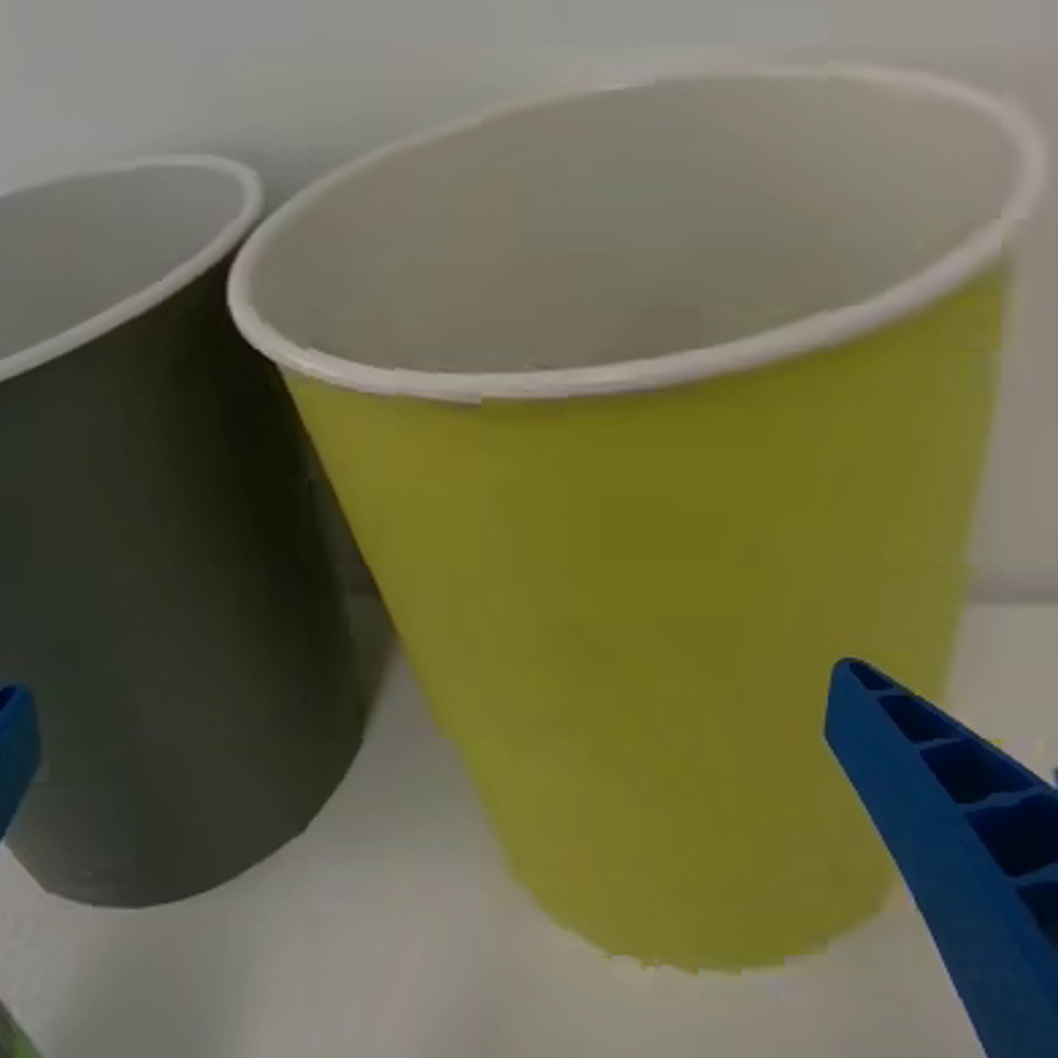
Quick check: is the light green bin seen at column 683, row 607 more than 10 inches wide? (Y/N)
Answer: N
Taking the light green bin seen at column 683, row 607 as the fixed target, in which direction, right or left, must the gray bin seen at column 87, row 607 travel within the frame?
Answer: Right
